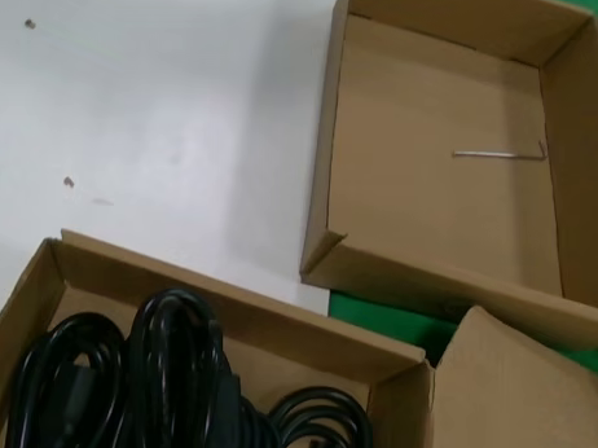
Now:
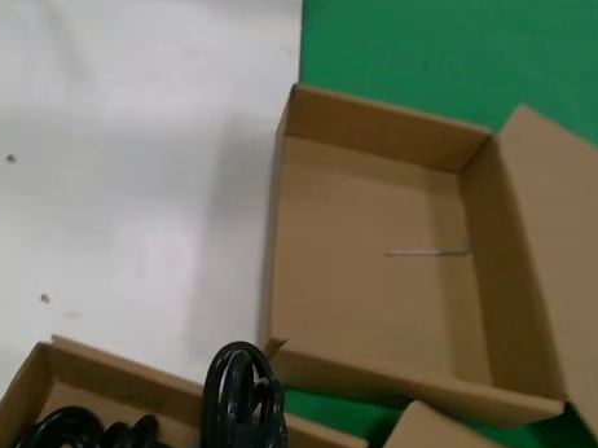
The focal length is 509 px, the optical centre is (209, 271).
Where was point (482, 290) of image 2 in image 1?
[559, 200]
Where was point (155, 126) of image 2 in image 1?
out of view
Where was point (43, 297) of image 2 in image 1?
[66, 180]
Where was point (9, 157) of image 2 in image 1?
[28, 22]
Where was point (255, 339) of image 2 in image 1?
[303, 239]
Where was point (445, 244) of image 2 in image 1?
[520, 146]
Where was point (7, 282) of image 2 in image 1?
[26, 163]
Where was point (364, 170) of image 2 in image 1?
[432, 58]
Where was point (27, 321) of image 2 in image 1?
[49, 206]
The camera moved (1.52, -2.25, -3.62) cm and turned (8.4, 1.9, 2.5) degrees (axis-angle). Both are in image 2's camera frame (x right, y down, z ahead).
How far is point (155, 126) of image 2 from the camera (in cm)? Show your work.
Same point in image 1: out of view, so can't triangulate
Depth by eye ≈ 43.9 cm
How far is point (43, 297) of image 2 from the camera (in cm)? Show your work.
Same point in image 1: (66, 180)
Lens distortion: small
With the camera's turn undone = (66, 180) rotated by (-8.4, -1.9, -2.5) degrees = (48, 262)
Parallax in y = 262 − 297 = -35 px
Pixels from centre = 262 − 271 = -9 px
Depth = (focal length × move down − pixels from centre × move ahead) ÷ parallax = (509 × (-2.25) − (-9) × (-3.62)) ÷ (-35) = (-1145.25 − 32.58) ÷ (-35) = -1177.83 ÷ (-35) = 33.7 cm
